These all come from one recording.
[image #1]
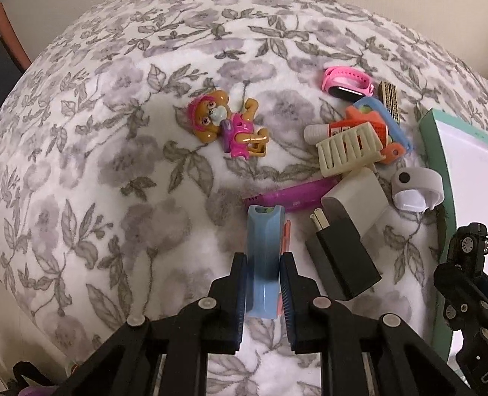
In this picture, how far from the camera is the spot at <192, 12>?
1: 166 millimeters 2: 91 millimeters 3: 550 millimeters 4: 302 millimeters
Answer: 4
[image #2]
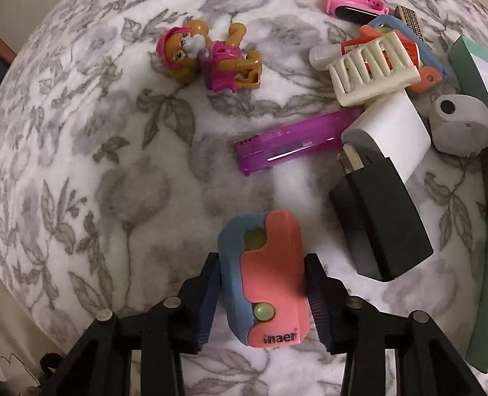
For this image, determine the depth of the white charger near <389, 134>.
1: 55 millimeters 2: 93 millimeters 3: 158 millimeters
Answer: 2
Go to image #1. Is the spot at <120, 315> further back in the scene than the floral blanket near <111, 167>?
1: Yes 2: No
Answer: 2
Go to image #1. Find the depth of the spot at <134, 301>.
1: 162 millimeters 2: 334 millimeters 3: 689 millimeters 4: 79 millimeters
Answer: 1
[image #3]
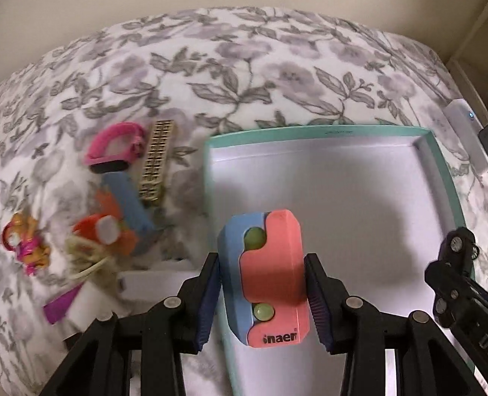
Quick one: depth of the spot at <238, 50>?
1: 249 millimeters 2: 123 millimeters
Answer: 1
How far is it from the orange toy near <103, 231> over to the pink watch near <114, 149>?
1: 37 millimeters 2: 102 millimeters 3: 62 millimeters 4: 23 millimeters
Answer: 2
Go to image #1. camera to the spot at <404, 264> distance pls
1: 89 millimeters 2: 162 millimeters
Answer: 2
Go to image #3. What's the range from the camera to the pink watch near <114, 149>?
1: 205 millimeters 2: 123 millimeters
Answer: 1
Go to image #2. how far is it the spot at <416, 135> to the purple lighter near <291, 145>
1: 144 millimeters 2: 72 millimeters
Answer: 2
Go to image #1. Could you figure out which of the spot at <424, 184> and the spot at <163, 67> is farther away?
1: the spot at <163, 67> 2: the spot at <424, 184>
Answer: 1
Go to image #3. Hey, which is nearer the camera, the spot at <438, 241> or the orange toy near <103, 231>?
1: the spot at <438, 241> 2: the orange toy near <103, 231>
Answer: 2
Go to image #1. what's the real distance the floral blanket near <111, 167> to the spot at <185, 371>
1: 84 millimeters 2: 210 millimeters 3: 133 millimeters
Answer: 2
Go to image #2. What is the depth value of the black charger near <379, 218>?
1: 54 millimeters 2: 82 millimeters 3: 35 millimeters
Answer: 2
